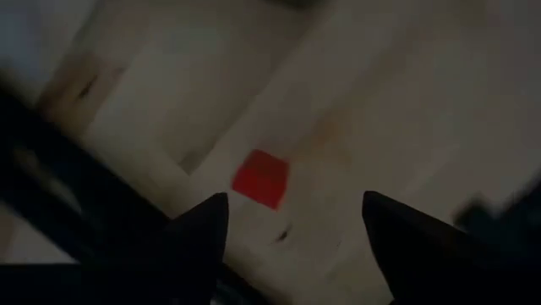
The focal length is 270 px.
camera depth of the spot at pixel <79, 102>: 9 inches.
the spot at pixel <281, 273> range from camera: 10 inches.
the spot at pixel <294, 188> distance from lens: 9 inches.
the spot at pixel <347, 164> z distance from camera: 8 inches.
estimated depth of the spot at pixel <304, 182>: 9 inches.
